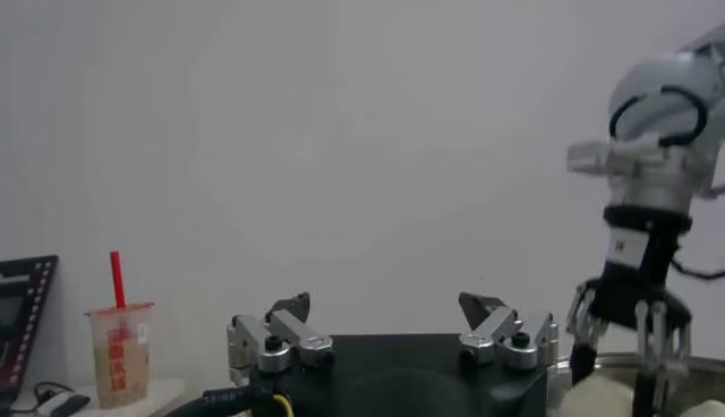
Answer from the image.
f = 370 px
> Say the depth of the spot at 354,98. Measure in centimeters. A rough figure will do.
Depth: 68 cm.
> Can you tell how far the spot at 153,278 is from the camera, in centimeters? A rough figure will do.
Roughly 68 cm.
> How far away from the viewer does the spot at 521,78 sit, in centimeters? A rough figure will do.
About 66 cm from the camera.
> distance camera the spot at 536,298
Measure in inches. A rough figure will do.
Estimated at 25 in.
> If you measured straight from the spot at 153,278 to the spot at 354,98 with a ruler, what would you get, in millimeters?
497 mm
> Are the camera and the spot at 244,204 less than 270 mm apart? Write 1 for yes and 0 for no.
0
